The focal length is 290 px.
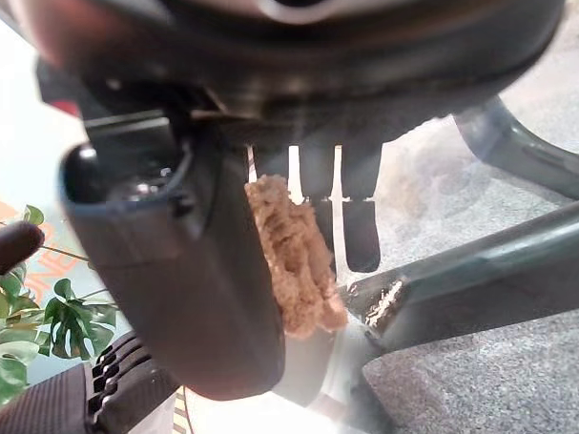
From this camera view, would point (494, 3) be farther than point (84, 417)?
No

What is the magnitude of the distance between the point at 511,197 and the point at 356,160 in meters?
0.712

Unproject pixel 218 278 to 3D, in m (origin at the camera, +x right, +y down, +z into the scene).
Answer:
(-0.017, 0.015, 0.069)

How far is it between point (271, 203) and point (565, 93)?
35.41 inches

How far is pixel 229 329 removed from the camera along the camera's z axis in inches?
3.08

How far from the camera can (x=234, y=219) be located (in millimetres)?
71

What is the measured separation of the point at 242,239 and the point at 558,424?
561mm

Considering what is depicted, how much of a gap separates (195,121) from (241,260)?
35 mm

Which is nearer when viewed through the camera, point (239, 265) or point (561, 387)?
point (239, 265)

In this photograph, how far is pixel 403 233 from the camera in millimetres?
783

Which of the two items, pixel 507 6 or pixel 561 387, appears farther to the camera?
pixel 561 387

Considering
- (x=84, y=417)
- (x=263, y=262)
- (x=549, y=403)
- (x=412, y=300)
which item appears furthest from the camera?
(x=549, y=403)

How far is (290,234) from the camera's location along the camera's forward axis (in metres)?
0.114

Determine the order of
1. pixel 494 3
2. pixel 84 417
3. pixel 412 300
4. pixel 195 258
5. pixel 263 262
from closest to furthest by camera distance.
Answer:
pixel 494 3, pixel 195 258, pixel 263 262, pixel 84 417, pixel 412 300

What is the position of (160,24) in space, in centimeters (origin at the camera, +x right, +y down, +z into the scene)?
(-1.9, -2.9, 4.5)

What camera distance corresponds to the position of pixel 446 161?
2.682 feet

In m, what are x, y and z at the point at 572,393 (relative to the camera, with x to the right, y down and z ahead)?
(0.394, 0.246, 0.389)

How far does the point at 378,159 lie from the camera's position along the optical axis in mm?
107

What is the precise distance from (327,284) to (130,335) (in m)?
0.193

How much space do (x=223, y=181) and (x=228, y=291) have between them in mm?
27

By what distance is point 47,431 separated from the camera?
160mm

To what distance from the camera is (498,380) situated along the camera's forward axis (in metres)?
0.453

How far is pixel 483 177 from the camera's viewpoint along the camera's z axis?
71.8 cm
